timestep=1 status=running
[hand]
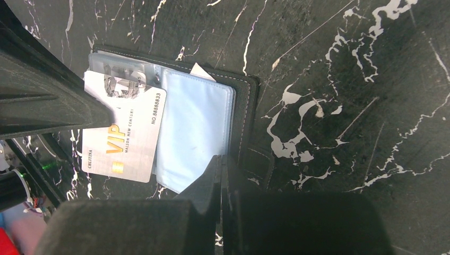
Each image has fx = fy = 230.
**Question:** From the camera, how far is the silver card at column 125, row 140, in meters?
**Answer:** 0.180

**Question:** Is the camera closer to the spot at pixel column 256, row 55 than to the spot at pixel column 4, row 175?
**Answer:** Yes

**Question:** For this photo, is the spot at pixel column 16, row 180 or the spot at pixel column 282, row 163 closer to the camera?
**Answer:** spot at pixel column 282, row 163

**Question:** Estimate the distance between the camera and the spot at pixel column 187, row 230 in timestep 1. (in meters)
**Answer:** 0.034

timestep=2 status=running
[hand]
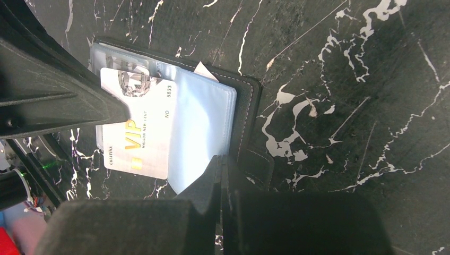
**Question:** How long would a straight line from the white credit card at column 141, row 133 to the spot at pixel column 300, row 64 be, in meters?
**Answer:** 0.127

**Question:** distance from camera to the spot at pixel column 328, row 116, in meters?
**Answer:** 0.115

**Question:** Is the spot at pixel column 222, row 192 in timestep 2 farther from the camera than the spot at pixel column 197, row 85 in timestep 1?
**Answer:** No

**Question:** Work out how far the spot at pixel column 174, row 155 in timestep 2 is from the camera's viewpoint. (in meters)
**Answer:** 0.179

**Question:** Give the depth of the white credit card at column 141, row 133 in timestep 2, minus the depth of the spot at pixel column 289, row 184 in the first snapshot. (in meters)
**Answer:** 0.041

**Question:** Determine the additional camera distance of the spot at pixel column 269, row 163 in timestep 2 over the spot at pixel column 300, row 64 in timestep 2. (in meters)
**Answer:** 0.026

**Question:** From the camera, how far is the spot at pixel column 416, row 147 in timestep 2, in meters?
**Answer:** 0.099

